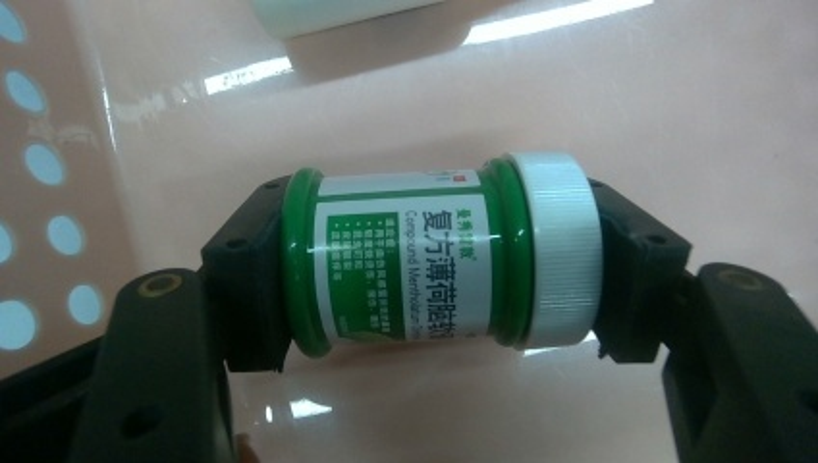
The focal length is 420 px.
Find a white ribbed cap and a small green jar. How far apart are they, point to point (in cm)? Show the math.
White ribbed cap: pixel (560, 261), depth ≈ 6.7 cm
Small green jar: pixel (438, 261), depth ≈ 7.4 cm
Difference across the image ≈ 1.9 cm
Depth difference = 7.4 - 6.7 = 0.7 cm
Straight-line distance = √(difference across the image² + depth difference²) = √(1.9² + 0.7²) = 2.0 cm
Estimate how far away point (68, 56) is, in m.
0.100
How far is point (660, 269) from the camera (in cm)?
6.2
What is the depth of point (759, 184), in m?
0.109
